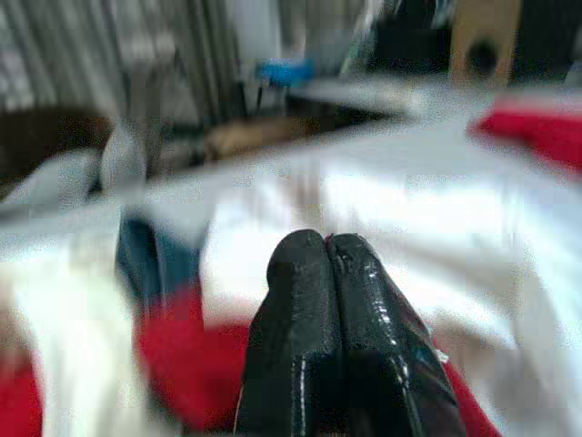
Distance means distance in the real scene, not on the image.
pixel x=452, y=293 distance from pixel x=319, y=208: 0.115 m.
measured depth of pixel x=319, y=208: 0.268 m.
pixel x=326, y=288 distance from viewpoint: 0.069 m.
pixel x=557, y=369-pixel x=244, y=215 closer to camera: Pixel x=557, y=369.
